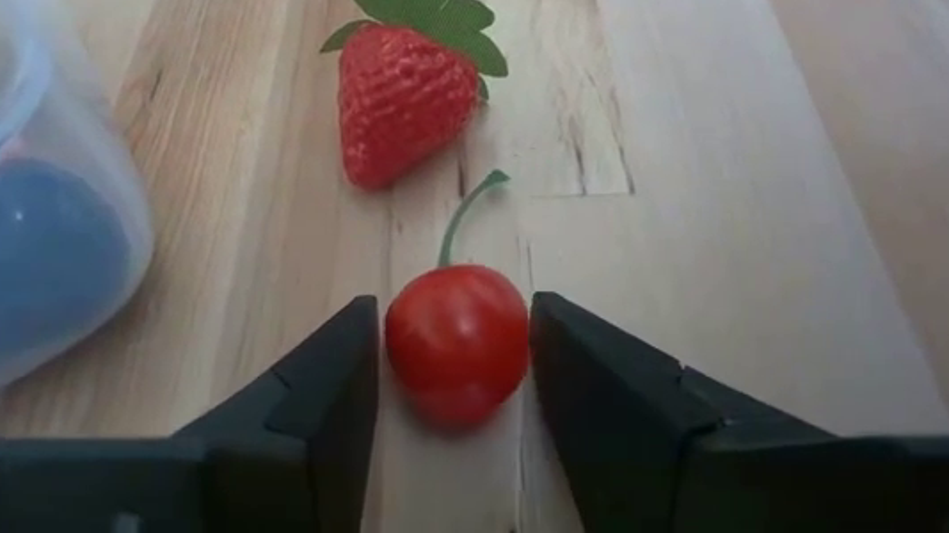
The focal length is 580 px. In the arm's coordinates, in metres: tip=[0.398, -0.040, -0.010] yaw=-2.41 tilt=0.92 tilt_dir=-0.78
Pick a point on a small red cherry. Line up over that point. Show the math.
Small red cherry: at (457, 343)
Going straight down, the gripper lands at: (458, 316)
Offset right in the image ≈ 0.000 m
Offset up in the image ≈ -0.011 m
Image right, in the arm's axes = (cos(yaw), sin(yaw)) = (cos(-2.41), sin(-2.41)) = (-0.744, -0.668)
Image up, in the arm's axes = (-sin(yaw), cos(yaw)) = (0.668, -0.744)
Move = offset right * image right + offset up * image up = 0.000 * (-0.744, -0.668) + (-0.011) * (0.668, -0.744) = (-0.007, 0.008) m
New position = tip + move = (0.398, -0.040) + (-0.007, 0.008) = (0.391, -0.032) m
Length of the move = sqrt((-0.007)^2 + 0.008^2) = 0.011 m
Lined up before moving (within 0.02 m)? 0.011 < 0.02, so yes
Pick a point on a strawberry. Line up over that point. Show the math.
Strawberry: at (409, 80)
Going straight down, the gripper lands at: (458, 316)
Offset right in the image ≈ -0.008 m
Offset up in the image ≈ 0.042 m
Image right, in the arm's axes = (cos(yaw), sin(yaw)) = (cos(-2.41), sin(-2.41)) = (-0.744, -0.668)
Image up, in the arm's axes = (-sin(yaw), cos(yaw)) = (0.668, -0.744)
Move = offset right * image right + offset up * image up = -0.008 * (-0.744, -0.668) + 0.042 * (0.668, -0.744) = (0.034, -0.026) m
New position = tip + move = (0.398, -0.040) + (0.034, -0.026) = (0.432, -0.066) m
Length of the move = sqrt(0.034^2 + (-0.026)^2) = 0.043 m
Lined up before moving (within 0.02 m)? 0.043 >= 0.02, so no
